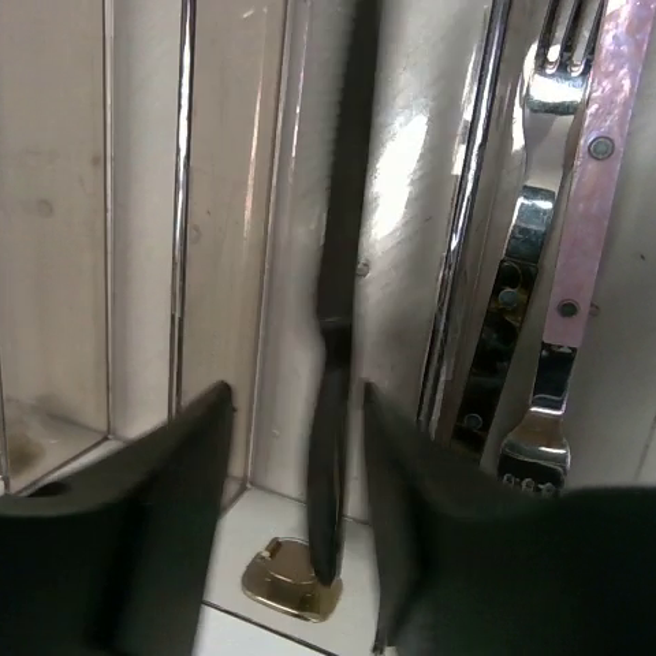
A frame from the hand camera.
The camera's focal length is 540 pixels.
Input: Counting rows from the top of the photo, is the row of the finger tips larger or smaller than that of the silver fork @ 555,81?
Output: The row number is larger for the finger tips.
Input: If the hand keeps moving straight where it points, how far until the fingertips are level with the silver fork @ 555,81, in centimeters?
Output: 7.5 cm more.
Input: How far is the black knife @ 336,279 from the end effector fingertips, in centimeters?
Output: Approximately 6.8 cm.
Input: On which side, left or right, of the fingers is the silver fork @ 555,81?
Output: Right, judging by the image.
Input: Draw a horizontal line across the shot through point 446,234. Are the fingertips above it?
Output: No.
